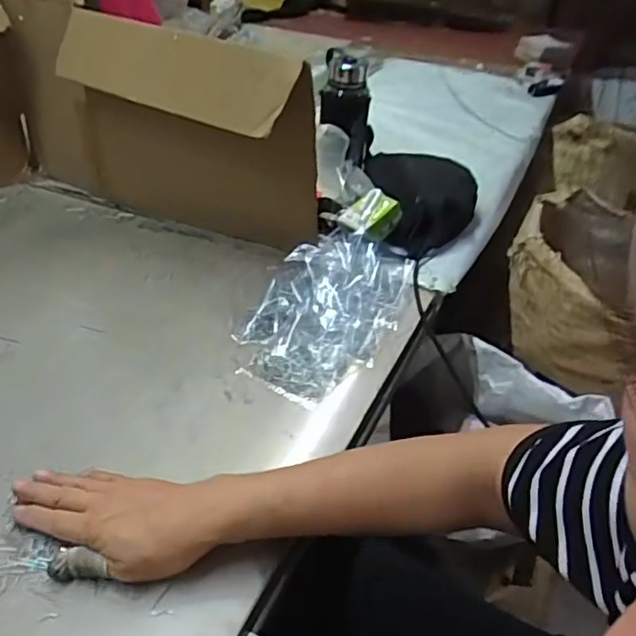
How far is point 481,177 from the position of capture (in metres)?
1.417

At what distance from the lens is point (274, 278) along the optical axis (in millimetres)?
737

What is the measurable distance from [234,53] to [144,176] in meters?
0.273

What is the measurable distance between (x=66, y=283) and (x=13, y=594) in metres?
0.402

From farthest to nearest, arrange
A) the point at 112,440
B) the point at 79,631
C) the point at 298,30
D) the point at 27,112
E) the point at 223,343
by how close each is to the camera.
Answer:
the point at 298,30 → the point at 27,112 → the point at 223,343 → the point at 112,440 → the point at 79,631

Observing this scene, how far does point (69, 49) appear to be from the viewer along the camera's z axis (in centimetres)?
74.9

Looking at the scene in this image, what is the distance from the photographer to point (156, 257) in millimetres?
778

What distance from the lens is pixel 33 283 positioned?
29.17 inches

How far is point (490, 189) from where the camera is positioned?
4.724 feet

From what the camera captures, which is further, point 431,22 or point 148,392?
point 431,22

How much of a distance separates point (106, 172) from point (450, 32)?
208.9 cm

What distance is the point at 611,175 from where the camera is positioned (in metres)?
1.634

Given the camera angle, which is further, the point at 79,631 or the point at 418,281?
the point at 418,281

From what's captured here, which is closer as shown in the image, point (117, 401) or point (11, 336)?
point (117, 401)

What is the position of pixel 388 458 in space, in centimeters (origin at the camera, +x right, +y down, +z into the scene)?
(5.3, 10.6, 44.8)

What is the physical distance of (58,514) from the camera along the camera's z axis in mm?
453

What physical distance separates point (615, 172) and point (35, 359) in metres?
1.574

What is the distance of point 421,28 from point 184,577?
2534 millimetres

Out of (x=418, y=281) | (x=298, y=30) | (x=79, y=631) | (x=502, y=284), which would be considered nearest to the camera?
(x=79, y=631)

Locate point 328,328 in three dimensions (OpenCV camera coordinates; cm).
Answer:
(1.2, 1.2, 66.6)

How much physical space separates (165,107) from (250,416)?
39.0 centimetres

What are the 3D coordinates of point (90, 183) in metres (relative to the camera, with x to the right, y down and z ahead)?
(-0.350, -0.207, 0.917)

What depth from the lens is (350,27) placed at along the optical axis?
2.299 meters
